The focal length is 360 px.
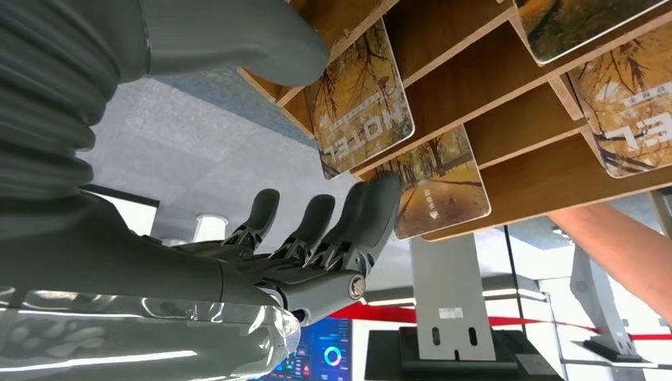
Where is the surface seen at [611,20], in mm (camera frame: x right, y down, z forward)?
(53, -32, 67)

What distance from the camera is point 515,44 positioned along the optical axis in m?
0.101

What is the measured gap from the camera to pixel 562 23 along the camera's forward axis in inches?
2.84

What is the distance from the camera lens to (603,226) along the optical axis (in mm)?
289

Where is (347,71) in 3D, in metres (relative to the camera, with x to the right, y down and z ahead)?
(0.004, -0.040, 0.121)

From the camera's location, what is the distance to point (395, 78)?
0.106m

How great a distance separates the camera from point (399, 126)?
0.342ft

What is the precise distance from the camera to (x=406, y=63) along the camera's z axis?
106 mm

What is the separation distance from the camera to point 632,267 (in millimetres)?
289

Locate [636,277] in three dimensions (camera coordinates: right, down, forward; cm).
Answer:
(24.8, 7.3, 29.0)

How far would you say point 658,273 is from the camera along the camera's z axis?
11.16 inches

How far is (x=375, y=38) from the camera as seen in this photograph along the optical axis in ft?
0.365
